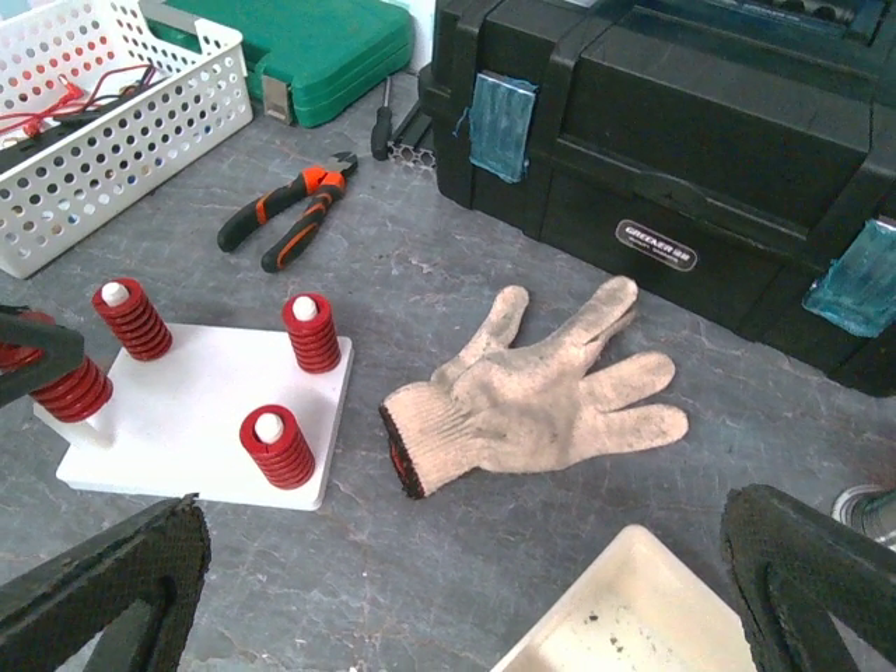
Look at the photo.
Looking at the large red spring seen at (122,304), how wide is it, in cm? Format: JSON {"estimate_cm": 2.8}
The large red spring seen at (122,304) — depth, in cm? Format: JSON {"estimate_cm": 34.1}
